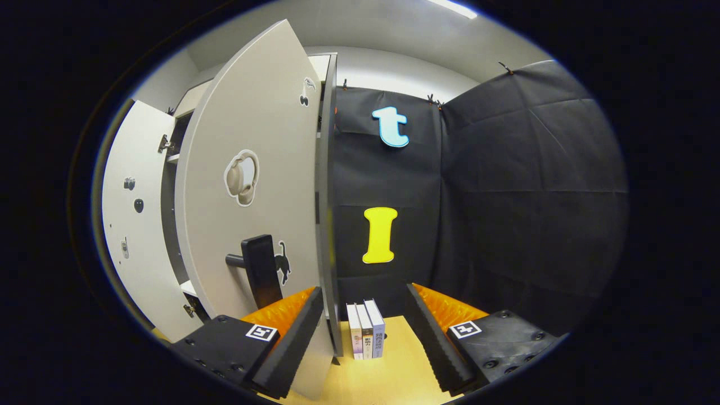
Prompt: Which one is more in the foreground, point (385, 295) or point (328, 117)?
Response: point (328, 117)

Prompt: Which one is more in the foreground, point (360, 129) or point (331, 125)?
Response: point (331, 125)

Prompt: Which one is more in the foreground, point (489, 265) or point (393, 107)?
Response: point (489, 265)

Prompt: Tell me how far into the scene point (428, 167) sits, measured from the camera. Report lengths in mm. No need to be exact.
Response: ~921 mm

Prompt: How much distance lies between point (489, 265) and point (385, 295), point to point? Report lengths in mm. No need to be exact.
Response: ~554 mm

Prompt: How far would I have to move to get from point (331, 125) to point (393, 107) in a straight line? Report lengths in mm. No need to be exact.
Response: ~751 mm

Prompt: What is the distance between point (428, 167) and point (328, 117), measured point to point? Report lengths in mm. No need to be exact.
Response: ~747 mm

